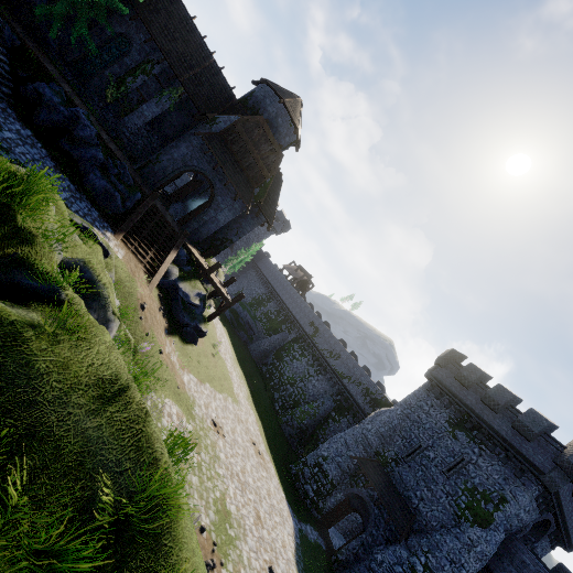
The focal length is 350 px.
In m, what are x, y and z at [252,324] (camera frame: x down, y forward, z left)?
(5.09, 49.20, 4.84)

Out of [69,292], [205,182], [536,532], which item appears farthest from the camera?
[205,182]

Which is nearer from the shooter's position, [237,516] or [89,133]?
[237,516]

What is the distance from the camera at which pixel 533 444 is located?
77.9 ft

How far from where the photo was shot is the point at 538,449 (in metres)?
23.5

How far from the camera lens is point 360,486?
27.4 m

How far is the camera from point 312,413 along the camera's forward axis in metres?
36.5

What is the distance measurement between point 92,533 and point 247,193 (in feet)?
72.9

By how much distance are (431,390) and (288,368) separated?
18.5 m

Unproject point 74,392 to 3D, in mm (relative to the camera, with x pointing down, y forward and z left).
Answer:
(1462, 4877, 2967)

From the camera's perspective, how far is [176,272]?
808 inches

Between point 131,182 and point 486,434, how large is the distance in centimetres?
2840

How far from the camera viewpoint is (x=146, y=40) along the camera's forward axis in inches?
825

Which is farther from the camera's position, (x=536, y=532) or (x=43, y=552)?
(x=536, y=532)

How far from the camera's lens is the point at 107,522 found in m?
4.67

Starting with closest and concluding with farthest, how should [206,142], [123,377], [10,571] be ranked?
[10,571], [123,377], [206,142]

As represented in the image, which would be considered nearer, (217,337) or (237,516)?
(237,516)

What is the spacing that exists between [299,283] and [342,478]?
37738mm

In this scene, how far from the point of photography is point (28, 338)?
465 cm

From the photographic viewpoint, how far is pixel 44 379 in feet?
15.1

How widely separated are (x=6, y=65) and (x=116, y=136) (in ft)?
27.6

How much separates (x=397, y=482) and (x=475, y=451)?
5791mm

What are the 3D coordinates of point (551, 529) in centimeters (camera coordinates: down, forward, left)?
(1630, 2569, -1781)
